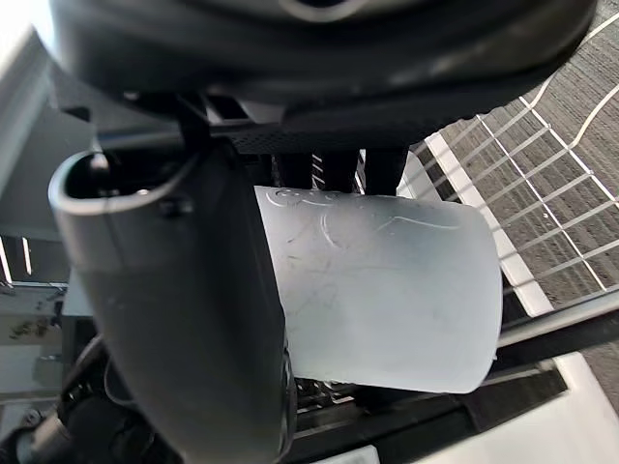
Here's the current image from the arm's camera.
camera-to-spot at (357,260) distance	9.2 centimetres.
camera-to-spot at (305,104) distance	5.2 centimetres.
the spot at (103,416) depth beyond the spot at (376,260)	6.5 centimetres.
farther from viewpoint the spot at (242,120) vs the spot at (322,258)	The spot at (322,258).
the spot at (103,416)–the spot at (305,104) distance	19.5 centimetres.
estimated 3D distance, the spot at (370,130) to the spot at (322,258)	4.0 centimetres.
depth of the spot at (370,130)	7.6 centimetres.
